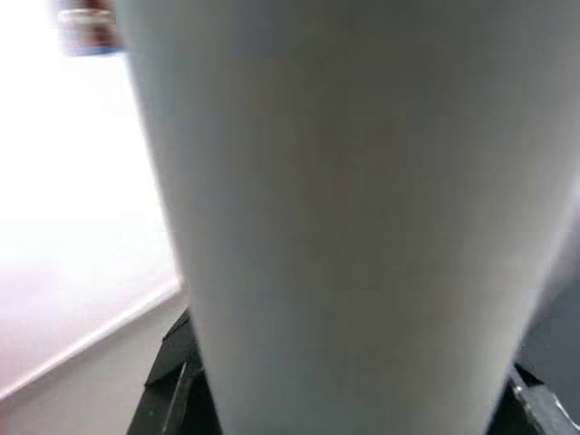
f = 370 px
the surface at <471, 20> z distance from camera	3.7 cm.
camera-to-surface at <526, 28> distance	3.8 cm.
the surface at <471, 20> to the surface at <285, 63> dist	1.9 cm.
